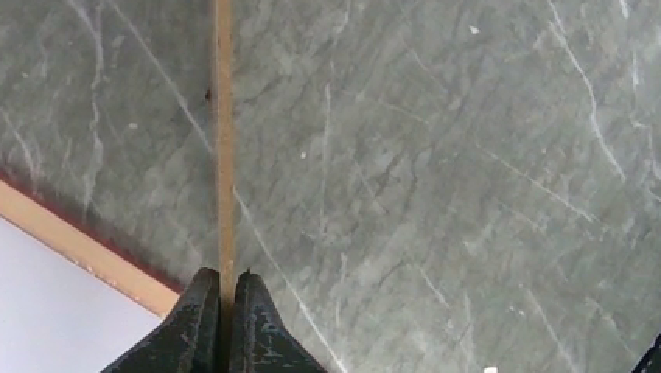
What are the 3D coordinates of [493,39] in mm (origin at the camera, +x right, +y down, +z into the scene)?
(102, -93, 441)

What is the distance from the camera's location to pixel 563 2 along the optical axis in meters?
0.447

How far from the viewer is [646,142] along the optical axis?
1.477 ft

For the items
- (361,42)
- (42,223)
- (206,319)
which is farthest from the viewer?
(361,42)

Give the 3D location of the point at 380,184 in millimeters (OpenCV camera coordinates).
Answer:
(30, -1, 429)

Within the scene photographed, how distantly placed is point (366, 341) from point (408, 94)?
15.8cm

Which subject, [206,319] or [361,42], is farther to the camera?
[361,42]

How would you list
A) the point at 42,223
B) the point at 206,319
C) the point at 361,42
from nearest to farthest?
the point at 206,319 < the point at 42,223 < the point at 361,42

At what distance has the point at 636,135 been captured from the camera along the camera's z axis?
450 mm

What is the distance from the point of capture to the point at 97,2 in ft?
1.352

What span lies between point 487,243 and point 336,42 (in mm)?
159

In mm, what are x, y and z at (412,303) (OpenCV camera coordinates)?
(51, 74, 429)

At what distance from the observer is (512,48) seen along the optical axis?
442 millimetres

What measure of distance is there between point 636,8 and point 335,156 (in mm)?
217

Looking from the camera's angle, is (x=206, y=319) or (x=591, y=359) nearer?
(x=206, y=319)

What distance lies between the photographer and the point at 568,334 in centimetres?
44.0

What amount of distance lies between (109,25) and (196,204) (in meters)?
0.125

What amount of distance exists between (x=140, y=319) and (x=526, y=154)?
265 mm

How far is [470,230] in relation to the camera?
1.427 ft

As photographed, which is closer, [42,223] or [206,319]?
[206,319]

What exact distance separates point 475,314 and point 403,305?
0.151 ft

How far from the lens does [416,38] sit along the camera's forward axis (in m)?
0.435

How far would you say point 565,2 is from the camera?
1.468ft
